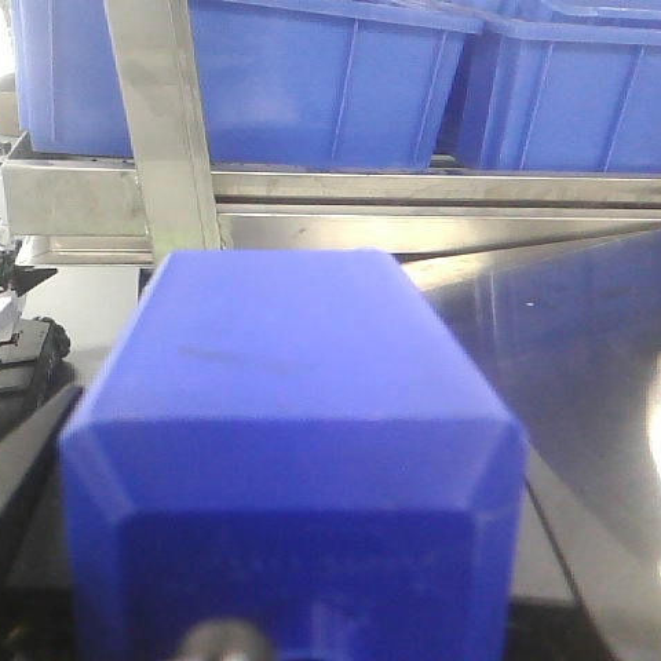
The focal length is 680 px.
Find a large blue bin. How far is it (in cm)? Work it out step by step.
Pixel: (292, 460)
Endpoints: (61, 455), (525, 455)
Apparent size = 525 - 61 = 464 px
True size: about 4.5 cm
Depth = focal length * true size / apparent size = 680 * 4.5 / 464 = 6.6 cm
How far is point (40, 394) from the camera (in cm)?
155.8
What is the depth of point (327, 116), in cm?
70.8
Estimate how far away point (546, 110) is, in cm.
70.0
